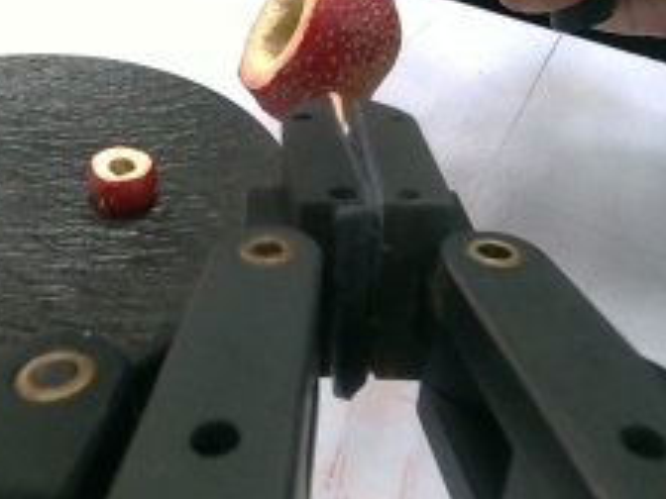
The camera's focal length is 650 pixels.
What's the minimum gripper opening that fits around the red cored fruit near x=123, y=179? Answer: 2.6 centimeters
